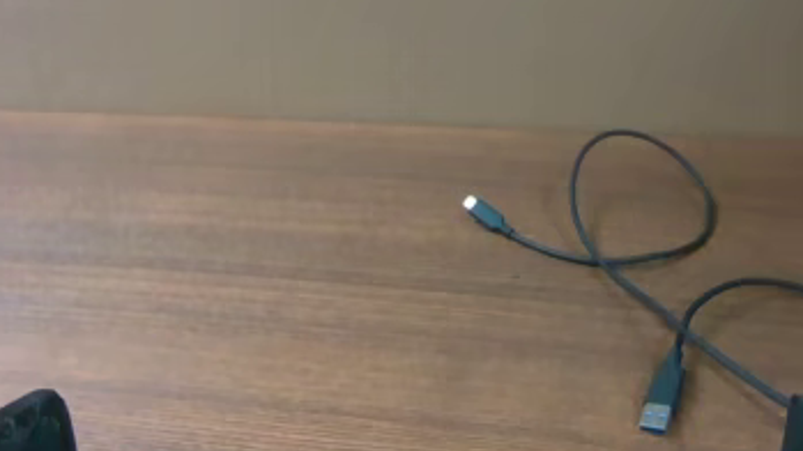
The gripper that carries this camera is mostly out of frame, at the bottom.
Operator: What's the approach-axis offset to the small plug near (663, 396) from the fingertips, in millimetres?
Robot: 191
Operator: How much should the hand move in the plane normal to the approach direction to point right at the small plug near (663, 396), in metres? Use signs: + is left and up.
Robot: (-0.101, -0.168)
